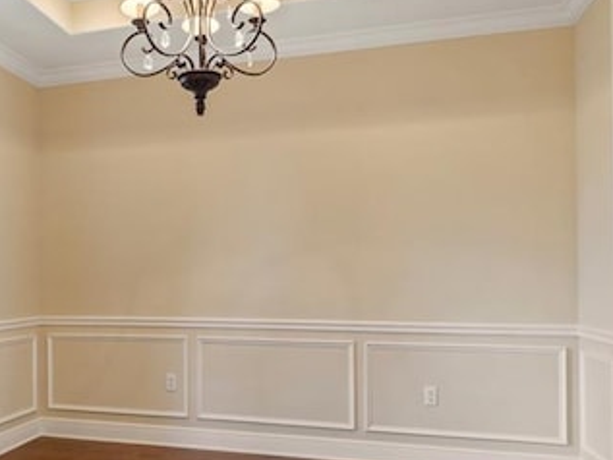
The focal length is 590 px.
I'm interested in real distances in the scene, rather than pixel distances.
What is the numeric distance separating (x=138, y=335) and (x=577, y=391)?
9.30 feet

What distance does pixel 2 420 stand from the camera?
376 centimetres

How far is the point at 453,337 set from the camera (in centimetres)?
401

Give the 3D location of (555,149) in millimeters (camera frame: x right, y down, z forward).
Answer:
(1443, -464, 4029)

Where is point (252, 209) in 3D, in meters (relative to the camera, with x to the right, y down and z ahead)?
(-0.40, -0.14, 4.18)

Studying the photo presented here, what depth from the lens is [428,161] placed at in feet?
13.4

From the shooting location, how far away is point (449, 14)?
4000mm

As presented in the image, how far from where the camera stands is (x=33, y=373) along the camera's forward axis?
4174mm

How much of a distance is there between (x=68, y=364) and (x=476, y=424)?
2874mm

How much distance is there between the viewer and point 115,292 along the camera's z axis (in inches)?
168

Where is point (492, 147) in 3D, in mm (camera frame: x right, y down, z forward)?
(1098, -493, 4063)

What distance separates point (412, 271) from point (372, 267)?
251 millimetres

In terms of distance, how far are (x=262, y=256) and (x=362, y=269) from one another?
2.21ft

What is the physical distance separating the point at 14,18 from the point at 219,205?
1.78 metres

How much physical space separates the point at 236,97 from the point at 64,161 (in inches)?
55.7

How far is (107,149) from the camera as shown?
4.34m

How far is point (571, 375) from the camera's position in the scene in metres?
3.90

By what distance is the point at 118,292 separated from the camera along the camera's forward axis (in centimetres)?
426
